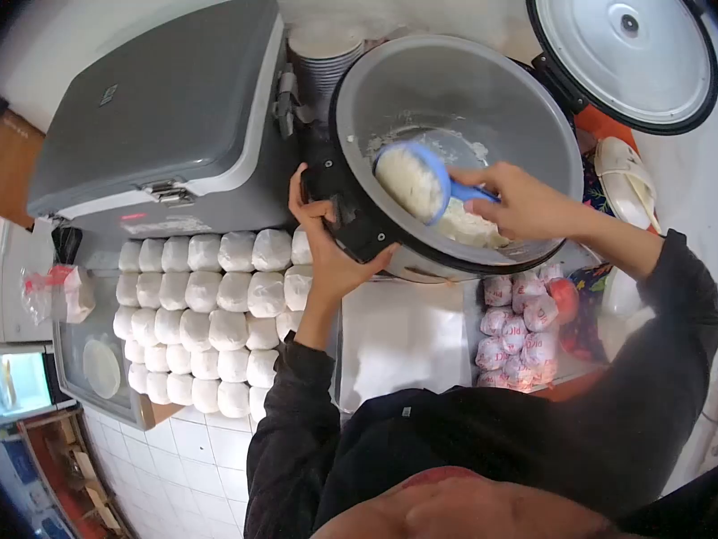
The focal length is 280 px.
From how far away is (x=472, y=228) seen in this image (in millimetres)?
429

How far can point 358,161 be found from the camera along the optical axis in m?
0.28

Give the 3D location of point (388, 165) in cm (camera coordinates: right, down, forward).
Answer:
(3.1, -10.8, 27.3)

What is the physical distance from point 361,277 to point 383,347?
29.3cm

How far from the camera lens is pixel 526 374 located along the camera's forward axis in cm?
47.6

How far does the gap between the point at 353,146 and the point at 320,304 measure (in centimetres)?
19.1

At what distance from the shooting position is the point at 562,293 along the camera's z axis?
1.544 ft

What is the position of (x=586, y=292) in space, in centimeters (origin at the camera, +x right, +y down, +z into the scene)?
(51.4, 5.6, 46.7)

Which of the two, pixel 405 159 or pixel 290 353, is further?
pixel 290 353

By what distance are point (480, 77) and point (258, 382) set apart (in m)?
0.73

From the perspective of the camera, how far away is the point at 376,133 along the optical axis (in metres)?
0.50

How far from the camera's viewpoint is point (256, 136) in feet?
0.87

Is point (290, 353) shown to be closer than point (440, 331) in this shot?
Yes

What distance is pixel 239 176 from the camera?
26.0 centimetres

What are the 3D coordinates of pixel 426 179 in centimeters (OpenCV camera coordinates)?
(6.6, -8.7, 25.3)

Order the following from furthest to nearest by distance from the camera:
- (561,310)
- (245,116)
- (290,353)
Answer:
1. (561,310)
2. (290,353)
3. (245,116)

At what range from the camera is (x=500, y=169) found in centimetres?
22.5

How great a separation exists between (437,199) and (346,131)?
126 mm

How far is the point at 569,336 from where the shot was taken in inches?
20.10

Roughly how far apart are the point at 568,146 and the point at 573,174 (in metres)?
0.05

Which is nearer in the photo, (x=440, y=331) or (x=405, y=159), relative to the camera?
(x=405, y=159)

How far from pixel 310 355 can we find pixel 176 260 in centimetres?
36.9

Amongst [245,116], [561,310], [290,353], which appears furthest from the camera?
[561,310]
